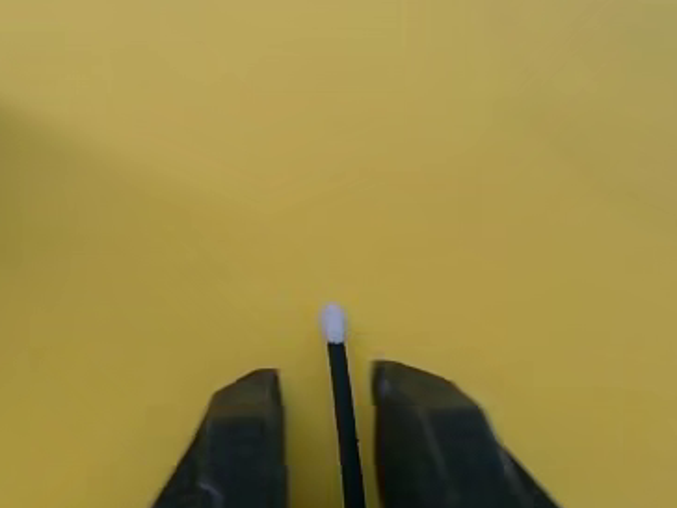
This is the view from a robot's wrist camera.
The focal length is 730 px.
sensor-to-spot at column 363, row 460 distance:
9.9 centimetres
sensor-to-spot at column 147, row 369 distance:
10.5 centimetres
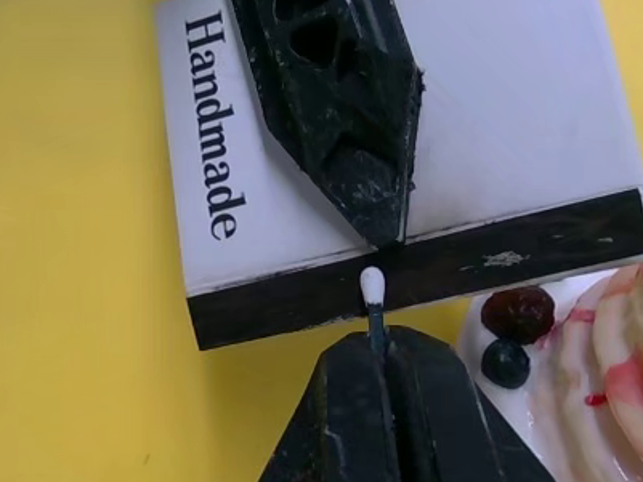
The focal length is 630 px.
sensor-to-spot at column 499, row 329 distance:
18.1 centimetres
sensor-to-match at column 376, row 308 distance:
10.5 centimetres
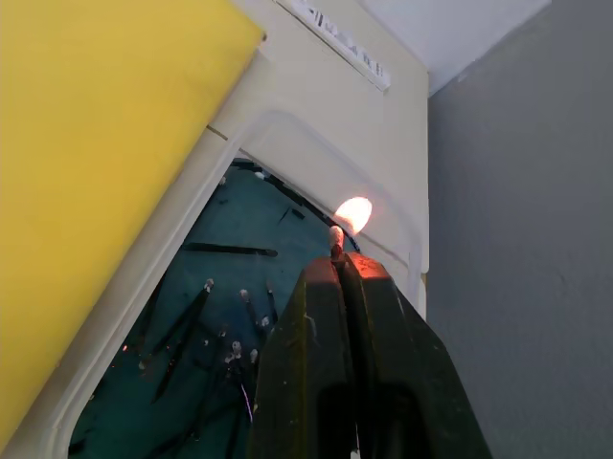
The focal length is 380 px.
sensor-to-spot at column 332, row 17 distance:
46.6 centimetres
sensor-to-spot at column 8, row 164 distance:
16.8 centimetres
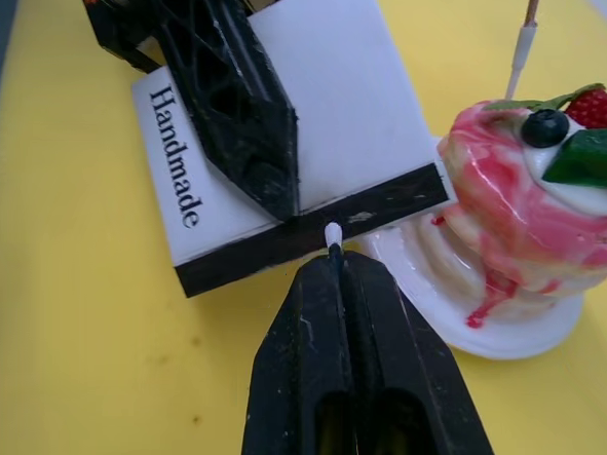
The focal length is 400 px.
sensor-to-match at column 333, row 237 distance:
10.3 centimetres
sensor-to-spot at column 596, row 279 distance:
14.7 centimetres
